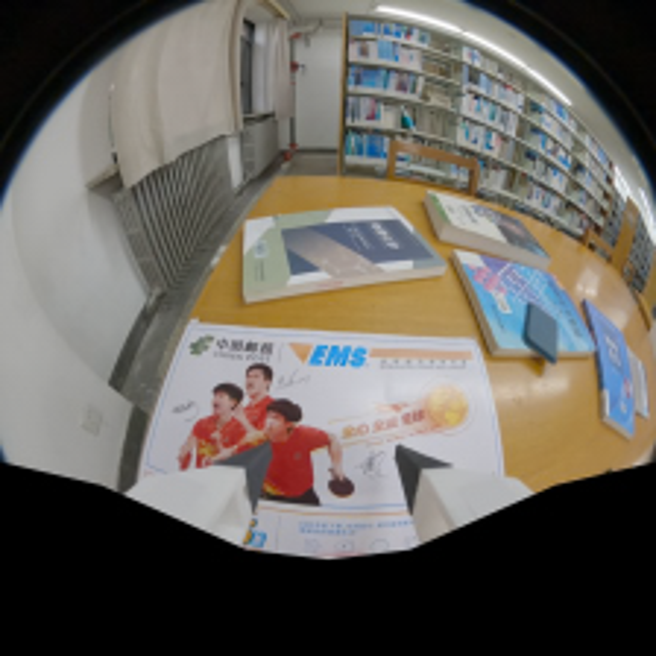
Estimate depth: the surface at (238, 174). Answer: Roughly 2.174 m.
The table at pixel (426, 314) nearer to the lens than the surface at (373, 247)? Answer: Yes.
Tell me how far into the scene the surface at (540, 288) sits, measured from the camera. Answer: Roughly 0.307 m.
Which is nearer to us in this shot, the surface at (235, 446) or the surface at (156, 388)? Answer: The surface at (235, 446) is nearer.
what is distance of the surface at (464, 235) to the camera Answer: Its depth is about 0.369 m.
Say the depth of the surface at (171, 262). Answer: Roughly 1.234 m.
